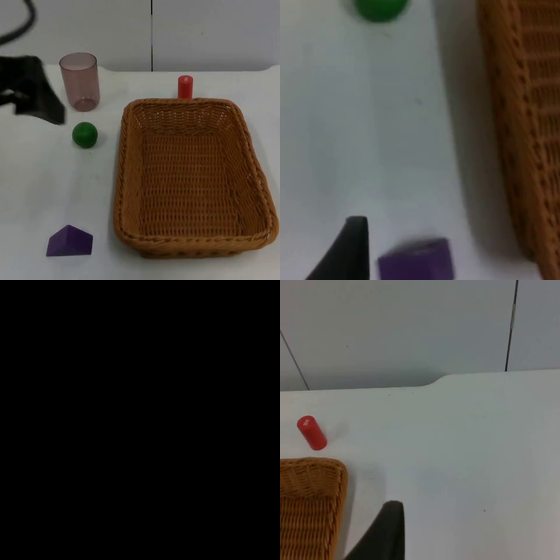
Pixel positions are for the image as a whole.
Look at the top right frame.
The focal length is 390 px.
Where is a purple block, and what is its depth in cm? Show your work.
Position in the image: (416, 262)
Edge pixels: (377, 258), (451, 258)
Size in pixels = 451 - 377 = 74 px
Actual size ≈ 5.4 cm
Depth = focal length × actual size / size in pixels = 390 × 5.4 / 74 = 28.5 cm
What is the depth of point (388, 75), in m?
0.306
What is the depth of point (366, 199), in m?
0.282
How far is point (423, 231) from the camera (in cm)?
29.1
